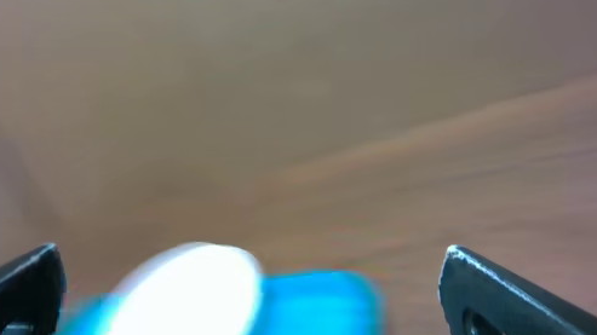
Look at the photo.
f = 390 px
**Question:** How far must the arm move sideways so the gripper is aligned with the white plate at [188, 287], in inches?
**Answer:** left 3.1in

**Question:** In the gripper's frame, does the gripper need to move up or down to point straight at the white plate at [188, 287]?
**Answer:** down

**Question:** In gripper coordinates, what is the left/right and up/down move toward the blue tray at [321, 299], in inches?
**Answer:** right 2.6in, down 9.6in

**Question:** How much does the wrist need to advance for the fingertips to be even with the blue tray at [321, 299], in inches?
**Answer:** 8.0in

